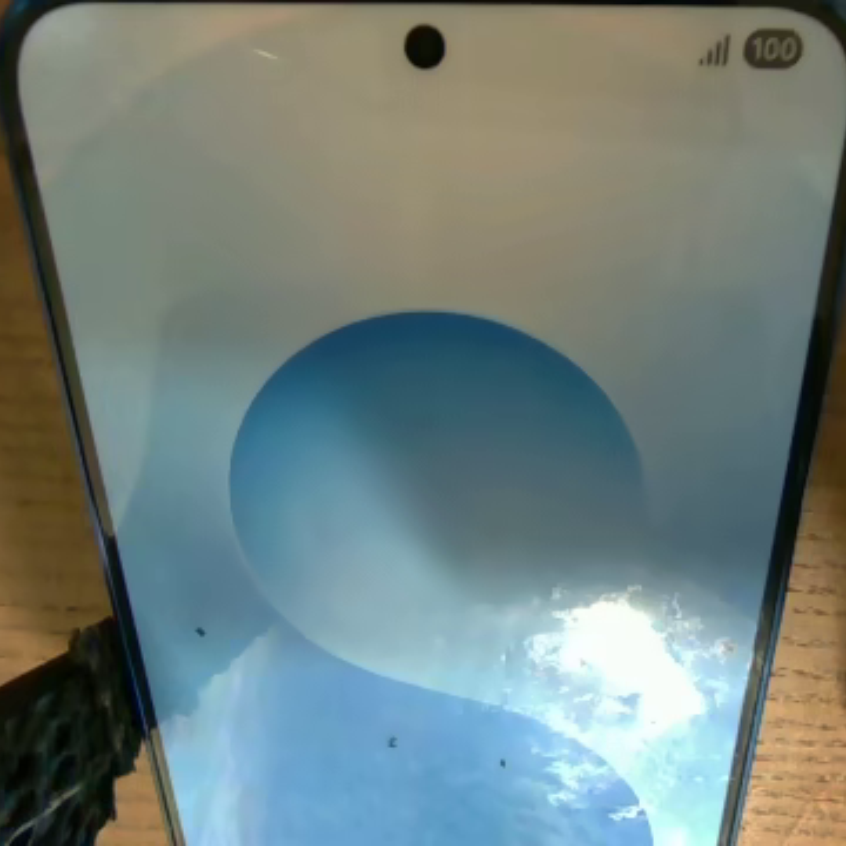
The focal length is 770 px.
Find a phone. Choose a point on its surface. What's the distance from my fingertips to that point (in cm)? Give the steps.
Where the fingertips would meet: pixel (492, 694), depth ≈ 9.5 cm
Phone: pixel (442, 236), depth ≈ 6.8 cm
Forward = object depth − fingertip depth = 6.8 − 9.5 = -2.7 cm
Right of the fingertips ≈ -0.4 cm
Down from the fingertips ≈ -5.0 cm
Straight-line distance = √(forward² + right² + down²) = √((-2.7)² + (-0.4)² + (-5.0)²) = 5.7 cm
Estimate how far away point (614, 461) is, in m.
0.077
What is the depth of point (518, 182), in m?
0.066
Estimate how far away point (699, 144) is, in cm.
6.5
